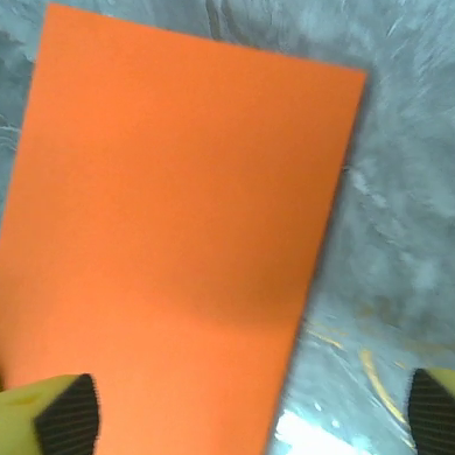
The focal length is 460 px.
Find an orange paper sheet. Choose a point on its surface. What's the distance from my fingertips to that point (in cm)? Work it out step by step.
Where the fingertips would meet: at (252, 393), depth ≈ 9.3 cm
Orange paper sheet: at (180, 156), depth ≈ 13.6 cm
Ahead = object depth - fingertip depth = 13.6 - 9.3 = 4.3 cm
Right of the fingertips ≈ -2.1 cm
Down from the fingertips ≈ -5.5 cm
Straight-line distance = √(ahead² + right² + down²) = √(4.3² + (-2.1)² + (-5.5)²) = 7.3 cm
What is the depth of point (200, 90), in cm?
13.6
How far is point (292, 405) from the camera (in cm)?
13.8
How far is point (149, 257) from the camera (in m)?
0.138
